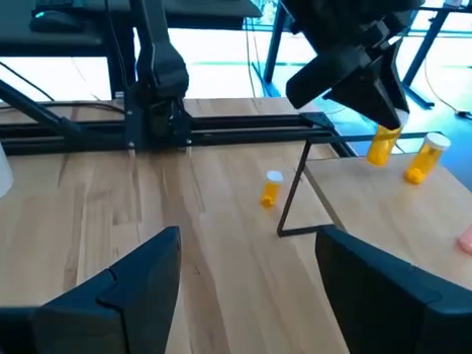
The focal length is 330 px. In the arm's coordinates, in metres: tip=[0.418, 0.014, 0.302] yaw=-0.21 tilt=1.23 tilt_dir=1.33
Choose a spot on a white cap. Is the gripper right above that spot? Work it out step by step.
White cap: pixel (437, 141)
Going straight down, the gripper lands: below the image
Gap right in the image: about 0.238 m
Gap up in the image: about 0.239 m
Image right, in the arm's axes = (cos(yaw), sin(yaw)) = (cos(-0.21), sin(-0.21)) = (0.978, -0.208)
Image up, in the arm's axes = (-sin(yaw), cos(yaw)) = (0.208, 0.978)
Move = gap right * image right + gap up * image up = 0.238 * (0.978, -0.208) + 0.239 * (0.208, 0.978) = (0.282, 0.184) m
Target = tip + move = (0.418, 0.014) + (0.282, 0.184) = (0.700, 0.198) m
Distance to move = sqrt(0.282^2 + 0.184^2) = 0.337 m
Lined up (within 0.02 m)? 0.337 >= 0.02, so no
